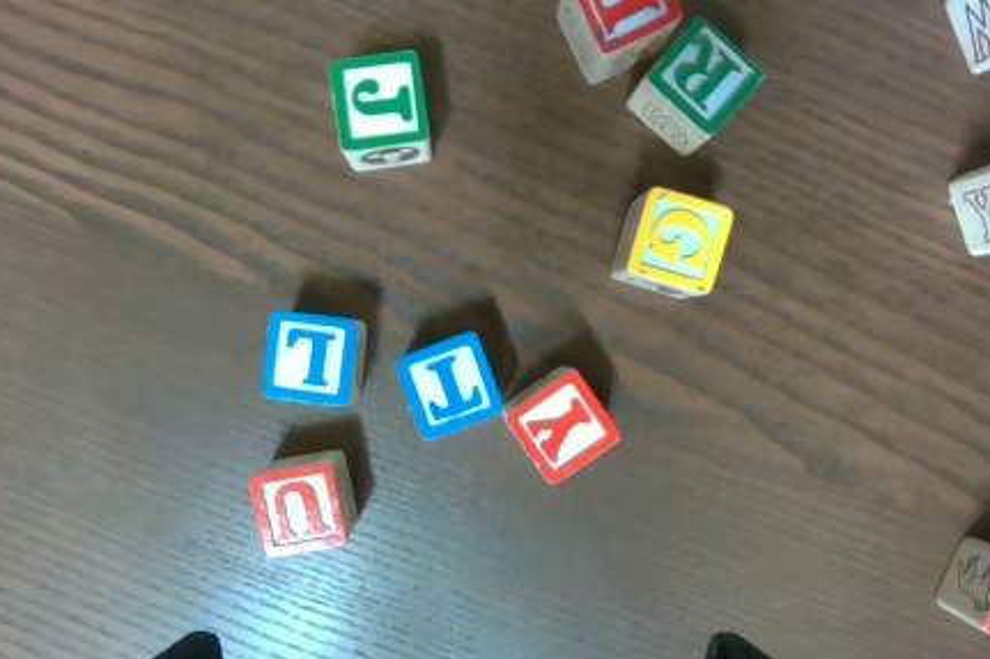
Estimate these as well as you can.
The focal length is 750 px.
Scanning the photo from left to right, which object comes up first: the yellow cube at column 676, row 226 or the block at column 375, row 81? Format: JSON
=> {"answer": "the block"}
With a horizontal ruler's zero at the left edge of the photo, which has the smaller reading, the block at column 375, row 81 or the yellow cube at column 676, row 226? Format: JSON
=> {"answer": "the block"}
